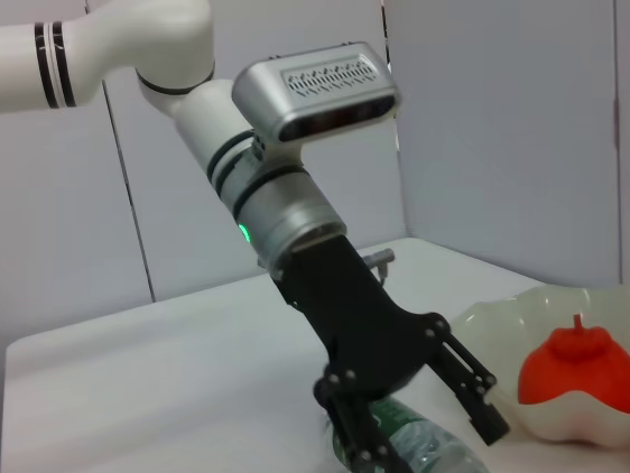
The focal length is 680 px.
| range to point x=499, y=443 | 0.509 metres |
| range to point x=241, y=381 | 0.668 metres |
| range to point x=533, y=435 | 0.511 metres |
